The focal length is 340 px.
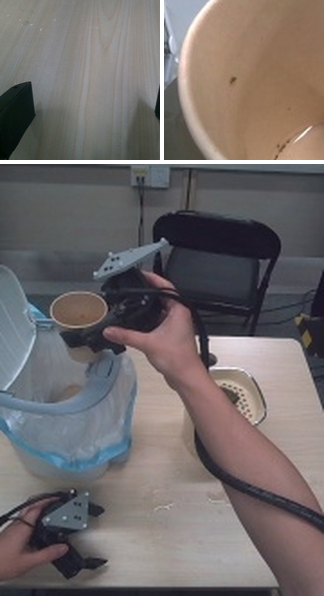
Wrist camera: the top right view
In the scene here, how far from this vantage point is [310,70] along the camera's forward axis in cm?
13.4

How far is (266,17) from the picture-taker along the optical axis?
97 mm

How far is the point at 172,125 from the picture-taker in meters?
0.075

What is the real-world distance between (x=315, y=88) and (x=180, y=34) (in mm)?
115

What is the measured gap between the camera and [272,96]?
130 mm

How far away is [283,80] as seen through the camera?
0.426ft

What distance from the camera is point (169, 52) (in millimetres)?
231

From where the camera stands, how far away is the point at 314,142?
0.526ft

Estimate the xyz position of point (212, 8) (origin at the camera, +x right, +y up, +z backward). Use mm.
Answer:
(-7, 17, -81)

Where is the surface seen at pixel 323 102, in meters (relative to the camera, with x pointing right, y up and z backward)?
(0.038, -0.011, -0.156)

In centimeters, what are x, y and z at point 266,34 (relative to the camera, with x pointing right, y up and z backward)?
(0.7, 1.4, -10.3)

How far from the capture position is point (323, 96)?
0.152 meters

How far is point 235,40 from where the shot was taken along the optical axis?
9.2 cm
